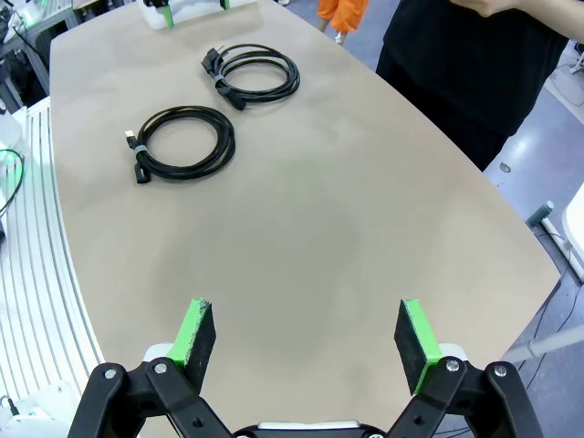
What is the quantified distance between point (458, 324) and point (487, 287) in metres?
0.07

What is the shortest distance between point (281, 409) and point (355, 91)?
50.5cm

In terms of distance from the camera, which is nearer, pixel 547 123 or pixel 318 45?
pixel 318 45

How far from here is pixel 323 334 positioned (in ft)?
1.15

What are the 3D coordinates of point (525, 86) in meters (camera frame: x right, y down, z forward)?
(0.421, -0.256, 0.462)

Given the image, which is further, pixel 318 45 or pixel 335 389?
pixel 318 45

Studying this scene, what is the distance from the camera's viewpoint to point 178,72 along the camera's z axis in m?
0.56

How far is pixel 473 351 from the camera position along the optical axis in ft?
1.12

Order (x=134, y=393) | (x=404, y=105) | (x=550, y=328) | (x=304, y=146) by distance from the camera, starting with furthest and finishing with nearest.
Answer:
1. (x=550, y=328)
2. (x=404, y=105)
3. (x=304, y=146)
4. (x=134, y=393)

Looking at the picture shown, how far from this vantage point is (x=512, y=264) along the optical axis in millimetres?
401

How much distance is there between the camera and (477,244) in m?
0.41

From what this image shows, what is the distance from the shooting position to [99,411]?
2.76 inches

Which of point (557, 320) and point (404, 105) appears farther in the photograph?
point (557, 320)

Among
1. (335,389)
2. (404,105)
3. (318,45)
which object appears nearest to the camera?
(335,389)

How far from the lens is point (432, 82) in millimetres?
575

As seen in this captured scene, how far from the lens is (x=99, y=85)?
0.55m

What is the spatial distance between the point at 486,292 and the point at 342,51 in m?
0.53

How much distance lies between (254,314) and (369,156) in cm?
28.0

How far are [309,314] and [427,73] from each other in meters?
0.52

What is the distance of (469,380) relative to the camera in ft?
0.29

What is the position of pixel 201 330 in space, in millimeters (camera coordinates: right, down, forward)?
(-35, 39, 116)

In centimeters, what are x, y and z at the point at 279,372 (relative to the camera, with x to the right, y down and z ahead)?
(-1.6, 15.5, 32.7)

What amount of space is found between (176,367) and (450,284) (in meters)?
0.38
